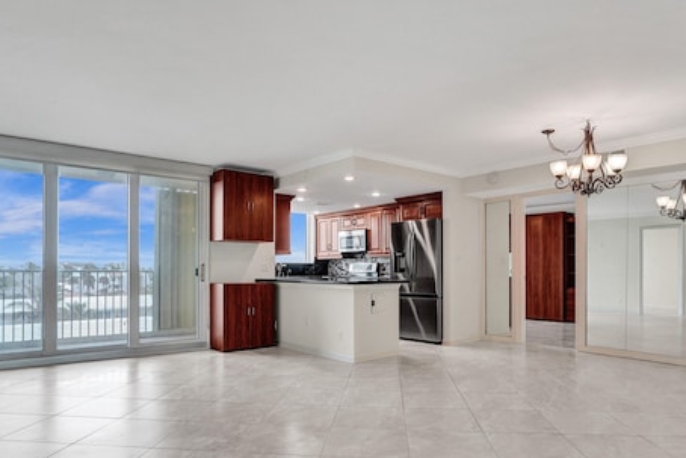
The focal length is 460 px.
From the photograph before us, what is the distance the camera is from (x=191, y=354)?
5.78 m

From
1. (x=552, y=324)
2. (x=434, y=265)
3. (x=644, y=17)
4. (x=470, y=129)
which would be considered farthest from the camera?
(x=552, y=324)

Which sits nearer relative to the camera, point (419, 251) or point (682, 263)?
point (682, 263)

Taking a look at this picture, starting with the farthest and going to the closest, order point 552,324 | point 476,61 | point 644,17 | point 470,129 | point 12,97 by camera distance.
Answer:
1. point 552,324
2. point 470,129
3. point 12,97
4. point 476,61
5. point 644,17

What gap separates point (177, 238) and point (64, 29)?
12.4 feet

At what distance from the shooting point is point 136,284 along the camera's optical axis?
576 centimetres

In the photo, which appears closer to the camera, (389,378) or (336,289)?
(389,378)

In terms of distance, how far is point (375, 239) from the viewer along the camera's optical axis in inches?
313

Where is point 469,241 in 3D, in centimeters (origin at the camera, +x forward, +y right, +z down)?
(684, 189, 19)

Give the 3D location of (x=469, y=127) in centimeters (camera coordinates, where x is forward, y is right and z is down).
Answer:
(451, 122, -97)

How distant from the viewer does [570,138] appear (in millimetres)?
4820

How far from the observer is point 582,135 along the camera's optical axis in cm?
473

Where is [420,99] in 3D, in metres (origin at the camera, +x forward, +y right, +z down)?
(3.75, 0.62, -1.03)

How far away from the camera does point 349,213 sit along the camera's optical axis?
8.54 m

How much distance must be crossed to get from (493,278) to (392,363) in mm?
2667

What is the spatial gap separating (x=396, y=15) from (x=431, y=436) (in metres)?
2.49

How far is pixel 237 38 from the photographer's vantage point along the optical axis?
282cm

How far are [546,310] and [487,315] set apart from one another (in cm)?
299

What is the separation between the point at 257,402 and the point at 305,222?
630 centimetres

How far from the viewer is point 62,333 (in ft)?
18.9

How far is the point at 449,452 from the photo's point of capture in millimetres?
2553

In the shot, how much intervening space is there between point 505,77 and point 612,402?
266 centimetres
